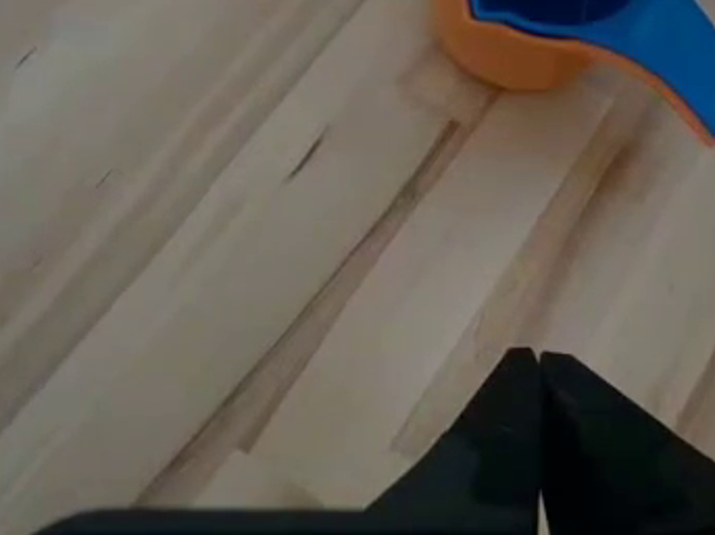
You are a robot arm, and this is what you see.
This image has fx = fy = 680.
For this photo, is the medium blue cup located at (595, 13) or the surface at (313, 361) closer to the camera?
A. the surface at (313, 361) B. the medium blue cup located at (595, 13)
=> B. the medium blue cup located at (595, 13)
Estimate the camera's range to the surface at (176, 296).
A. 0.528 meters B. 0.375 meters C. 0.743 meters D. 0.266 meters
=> D. 0.266 meters
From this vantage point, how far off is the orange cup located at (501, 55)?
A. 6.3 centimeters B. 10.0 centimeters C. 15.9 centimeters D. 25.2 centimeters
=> D. 25.2 centimeters
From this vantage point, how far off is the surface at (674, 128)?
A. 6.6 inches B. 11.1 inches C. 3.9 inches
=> B. 11.1 inches
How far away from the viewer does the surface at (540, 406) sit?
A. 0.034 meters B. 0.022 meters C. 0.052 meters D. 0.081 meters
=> D. 0.081 meters
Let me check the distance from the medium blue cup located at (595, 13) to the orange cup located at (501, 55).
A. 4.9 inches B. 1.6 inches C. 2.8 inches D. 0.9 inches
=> B. 1.6 inches
